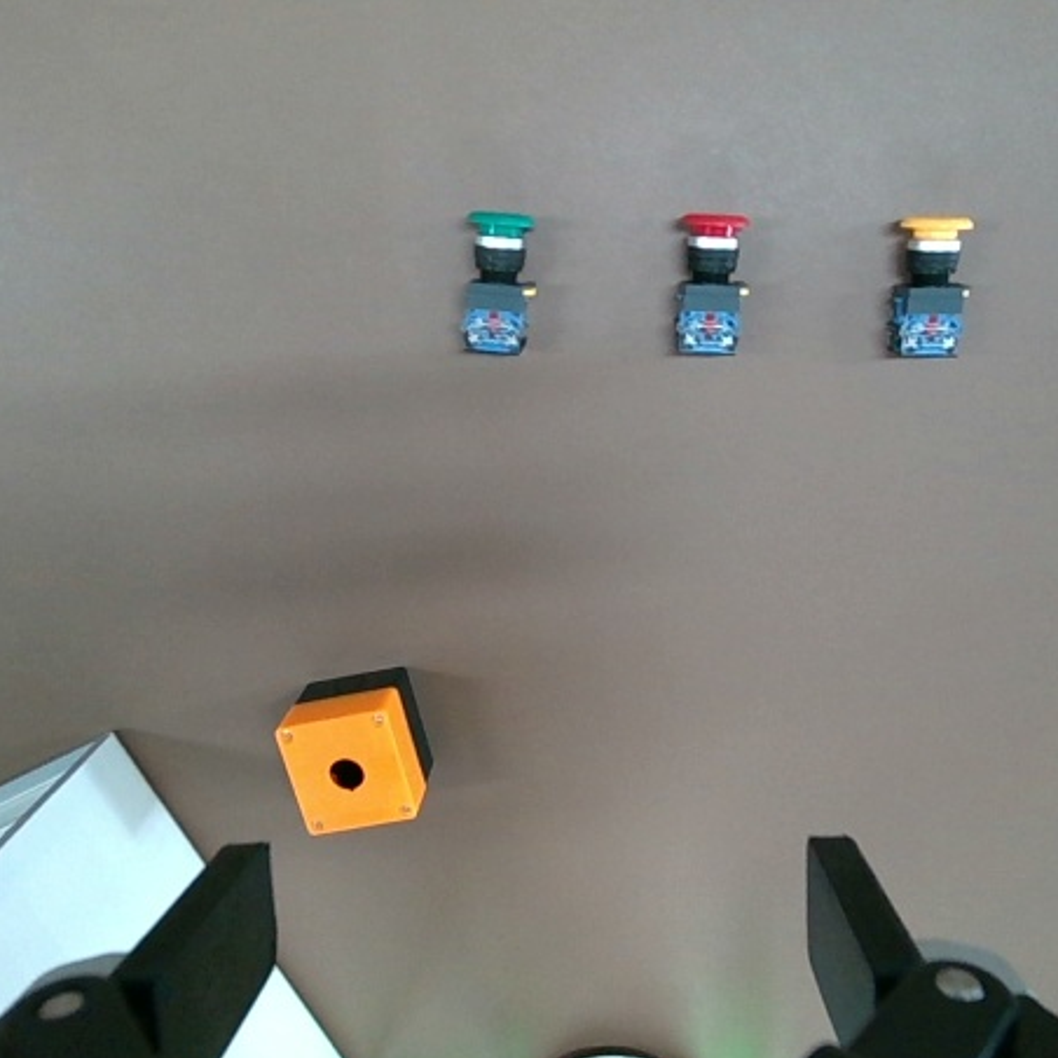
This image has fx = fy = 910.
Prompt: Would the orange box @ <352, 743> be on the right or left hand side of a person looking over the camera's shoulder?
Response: Left.

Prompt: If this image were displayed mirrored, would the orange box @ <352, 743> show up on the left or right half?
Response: Right.

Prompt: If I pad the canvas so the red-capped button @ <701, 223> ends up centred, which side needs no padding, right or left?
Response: Left.

